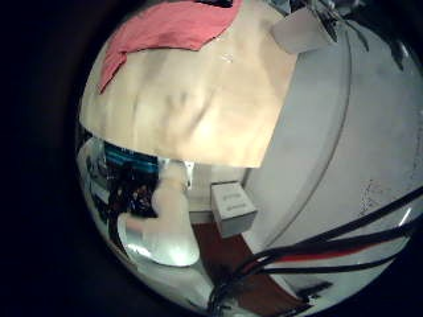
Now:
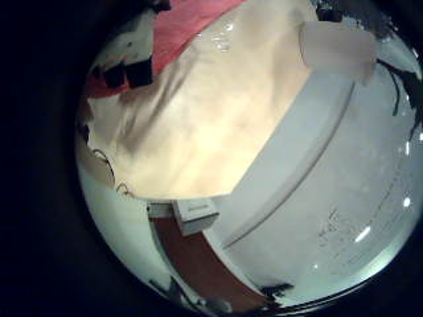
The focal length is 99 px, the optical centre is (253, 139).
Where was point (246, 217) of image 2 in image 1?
[283, 210]
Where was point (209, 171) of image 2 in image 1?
[238, 137]
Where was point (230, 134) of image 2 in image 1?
[247, 108]
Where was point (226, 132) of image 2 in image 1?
[244, 107]
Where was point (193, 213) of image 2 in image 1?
[231, 211]
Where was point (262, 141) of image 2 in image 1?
[274, 116]
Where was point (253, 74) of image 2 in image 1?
[251, 70]
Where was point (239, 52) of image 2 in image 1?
[239, 61]
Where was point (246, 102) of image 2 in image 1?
[252, 86]
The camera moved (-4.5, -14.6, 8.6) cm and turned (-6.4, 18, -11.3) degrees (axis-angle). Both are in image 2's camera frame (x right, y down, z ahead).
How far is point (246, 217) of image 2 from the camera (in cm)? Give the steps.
In image 1: (283, 210)
Lens distortion: too large to triangulate
Estimated depth ≈ 77.4 cm
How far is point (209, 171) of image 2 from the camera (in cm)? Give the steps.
In image 1: (238, 137)
Lens distortion: small
Corrected for the turn = (238, 137) rotated by (6.4, -18, 11.3) degrees = (205, 118)
Shift in y = 118 - 171 = -53 px
Pixels from centre = 118 - 139 = -21 px
Depth = (focal length · move down - pixels from centre · move ahead) / shift = (99 · (-14.6) - (-21) · 8.6) / (-53) = (-1445.4 - (-180.6)) / (-53) = -1264.8 / (-53) = 23.9 cm
